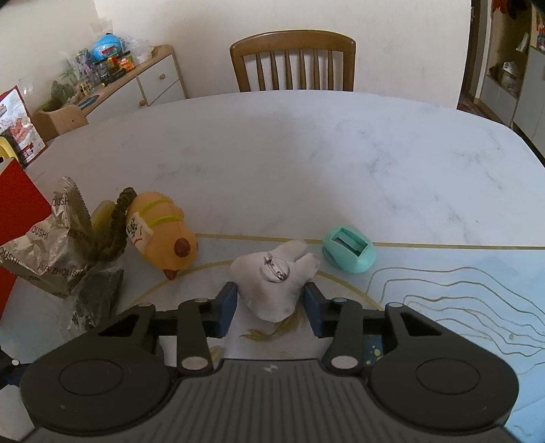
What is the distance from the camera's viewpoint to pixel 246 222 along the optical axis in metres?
0.21

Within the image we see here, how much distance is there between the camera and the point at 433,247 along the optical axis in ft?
0.57

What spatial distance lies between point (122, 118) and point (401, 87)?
1030mm

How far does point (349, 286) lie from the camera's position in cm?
16.8

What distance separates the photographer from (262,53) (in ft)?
2.57

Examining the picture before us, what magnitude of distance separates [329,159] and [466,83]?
3.01m

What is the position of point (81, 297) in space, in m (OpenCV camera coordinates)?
(-0.160, 0.059, 0.167)

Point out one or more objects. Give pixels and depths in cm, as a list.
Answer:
- pale marbled tabletop [307,164]: 25.3 cm
- mint-green egg-shaped case [349,252]: 16.2 cm
- white plush brooch [273,283]: 13.2 cm
- tan plush toy [164,235]: 16.6 cm
- wooden chair [293,41]: 71.1 cm

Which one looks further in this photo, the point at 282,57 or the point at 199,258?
the point at 282,57

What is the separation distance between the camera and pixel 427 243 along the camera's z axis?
0.18 meters

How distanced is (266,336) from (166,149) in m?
0.28

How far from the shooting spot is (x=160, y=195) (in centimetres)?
18.9

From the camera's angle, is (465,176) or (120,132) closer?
(465,176)

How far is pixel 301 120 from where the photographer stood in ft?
1.01

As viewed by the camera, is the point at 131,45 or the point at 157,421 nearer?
the point at 157,421

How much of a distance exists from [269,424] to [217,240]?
17.7 centimetres

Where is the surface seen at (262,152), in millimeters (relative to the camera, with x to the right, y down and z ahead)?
(-8, -84, 275)

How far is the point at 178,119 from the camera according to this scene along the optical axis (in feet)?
1.21
